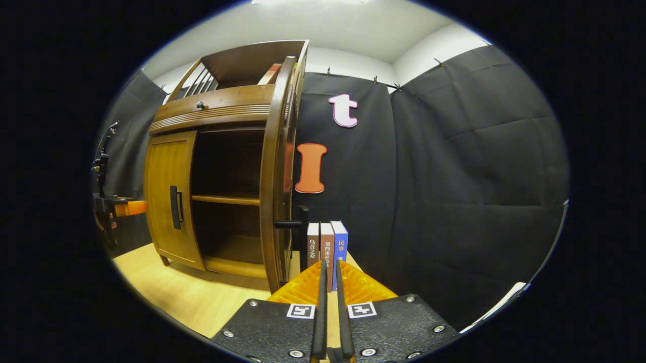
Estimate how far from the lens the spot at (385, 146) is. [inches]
The depth is 37.9 inches.
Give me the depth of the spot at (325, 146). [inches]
The spot at (325, 146) sits about 37.3 inches away.
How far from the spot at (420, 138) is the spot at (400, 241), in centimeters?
Best guess: 70.9 centimeters.
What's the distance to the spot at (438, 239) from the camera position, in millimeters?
Depth: 610 millimeters.
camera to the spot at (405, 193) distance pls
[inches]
35.1 inches from the camera.
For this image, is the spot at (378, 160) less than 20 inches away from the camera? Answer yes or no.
No
